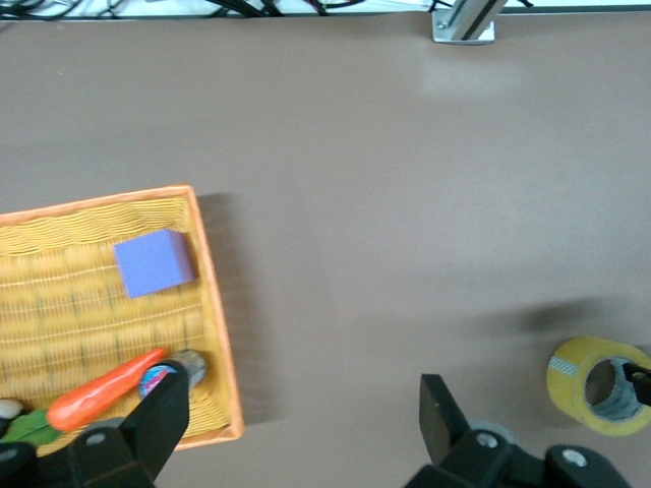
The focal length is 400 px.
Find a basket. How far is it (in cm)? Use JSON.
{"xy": [71, 324], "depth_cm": 47.5}
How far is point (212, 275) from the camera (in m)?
0.420
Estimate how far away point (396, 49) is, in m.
0.512
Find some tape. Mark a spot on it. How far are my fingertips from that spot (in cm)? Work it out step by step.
Where the fingertips would meet: pixel (304, 397), depth ~ 16.4 cm
Tape: pixel (617, 416), depth ~ 46.8 cm
Forward = object depth - fingertip depth = 46.8 - 16.4 = 30.4 cm
Right of the fingertips ~ 35.6 cm
Down from the fingertips ~ 13.9 cm
Straight-line distance = sqrt(forward**2 + right**2 + down**2) = sqrt(30.4**2 + 35.6**2 + 13.9**2) = 48.8 cm
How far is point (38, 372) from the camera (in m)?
0.471
